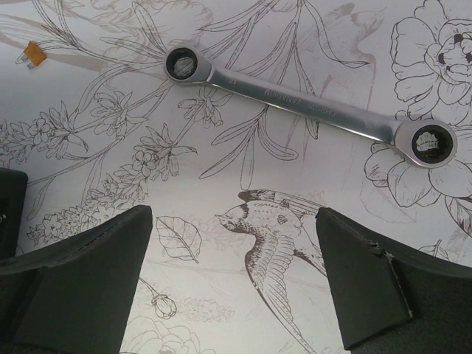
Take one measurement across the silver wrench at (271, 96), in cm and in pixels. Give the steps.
True span ≈ 23.1 cm
Edges: (163, 64), (455, 151)
Span in pixels = √((455 - 163)² + (151 - 64)²) = 305 px
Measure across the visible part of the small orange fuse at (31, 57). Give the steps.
True span ≈ 1.9 cm
Edges: (27, 65), (39, 47)
Span in pixels = √((39 - 27)² + (65 - 47)²) = 22 px
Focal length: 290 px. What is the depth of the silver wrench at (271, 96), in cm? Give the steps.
Distance = focal length · true span / span in pixels = 290 · 23.1 / 305 = 22.0 cm
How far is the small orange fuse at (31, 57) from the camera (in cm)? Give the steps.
Distance = focal length · true span / span in pixels = 290 · 1.9 / 22 = 25.0 cm
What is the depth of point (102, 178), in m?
0.25
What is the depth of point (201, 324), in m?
0.24
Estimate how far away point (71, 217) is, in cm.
25.3
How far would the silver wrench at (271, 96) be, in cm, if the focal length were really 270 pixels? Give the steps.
Distance = focal length · true span / span in pixels = 270 · 23.1 / 305 = 20.4 cm
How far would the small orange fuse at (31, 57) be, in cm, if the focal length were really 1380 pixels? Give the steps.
Distance = focal length · true span / span in pixels = 1380 · 1.9 / 22 = 119.2 cm
